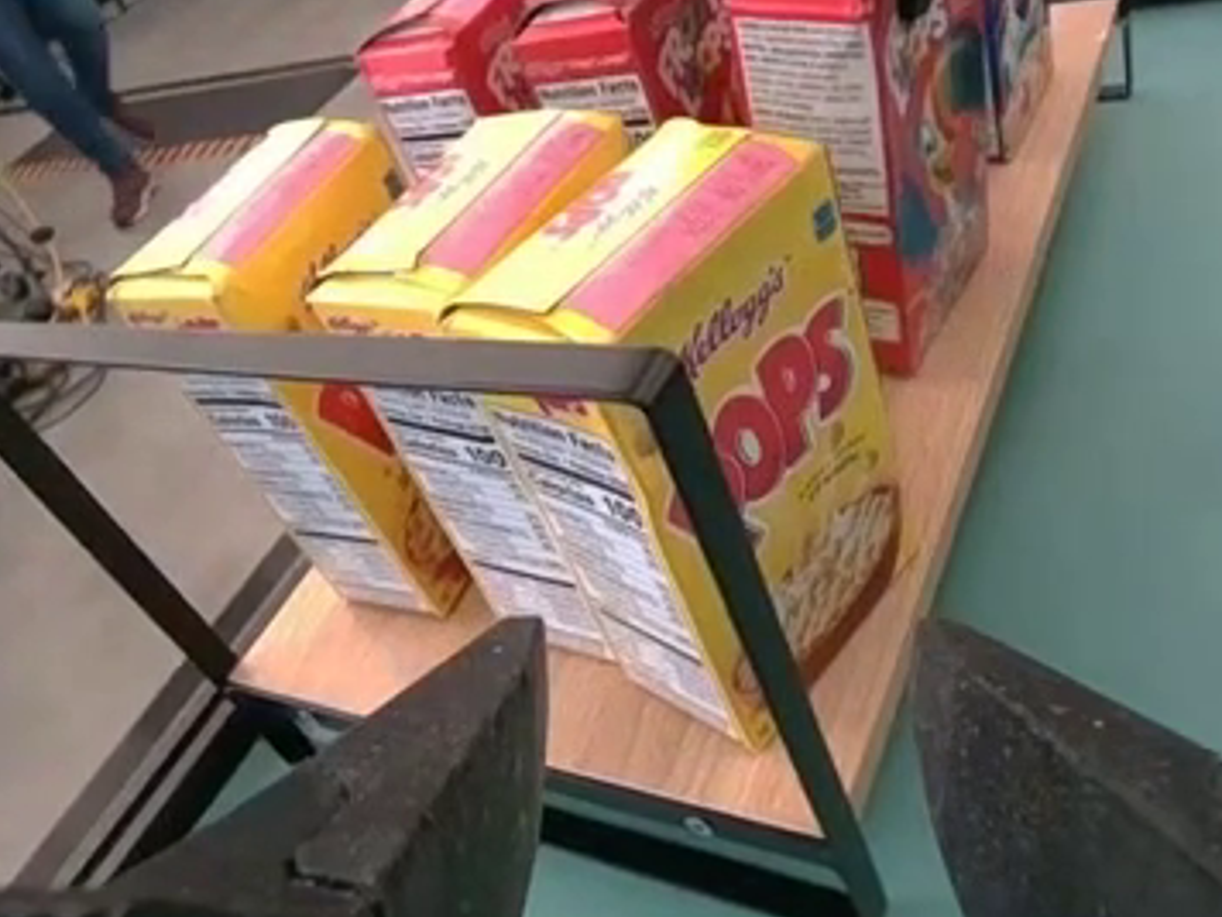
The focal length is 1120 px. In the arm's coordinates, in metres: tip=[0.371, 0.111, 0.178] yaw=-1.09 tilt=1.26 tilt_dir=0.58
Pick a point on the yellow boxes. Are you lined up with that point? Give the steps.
Yellow boxes: pixel (715, 489)
Spot straight below the gripper: below the image
Offset right in the image ≈ -0.005 m
Offset up in the image ≈ 0.056 m
Image right, in the arm's axes = (cos(yaw), sin(yaw)) = (cos(-1.09), sin(-1.09)) = (0.462, -0.887)
Image up, in the arm's axes = (-sin(yaw), cos(yaw)) = (0.887, 0.462)
Move = offset right * image right + offset up * image up = -0.005 * (0.462, -0.887) + 0.056 * (0.887, 0.462) = (0.047, 0.030) m
Target = tip + move = (0.371, 0.111) + (0.047, 0.030) = (0.418, 0.141) m
Length of the move = sqrt(0.047^2 + 0.030^2) = 0.056 m
Lined up (within 0.02 m)? 0.056 >= 0.02, so no
